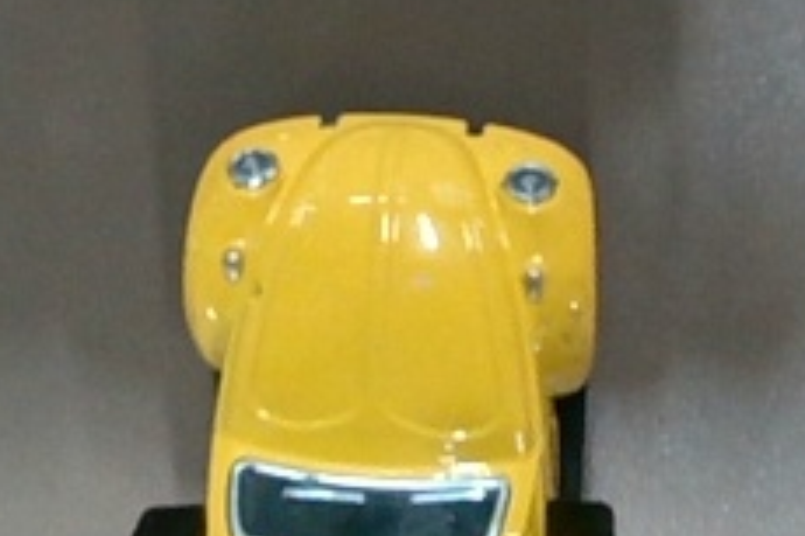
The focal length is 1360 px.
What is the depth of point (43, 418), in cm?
17.1
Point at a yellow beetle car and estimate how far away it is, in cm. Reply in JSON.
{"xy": [393, 271], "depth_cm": 13.9}
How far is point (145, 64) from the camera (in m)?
0.16
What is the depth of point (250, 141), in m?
0.15
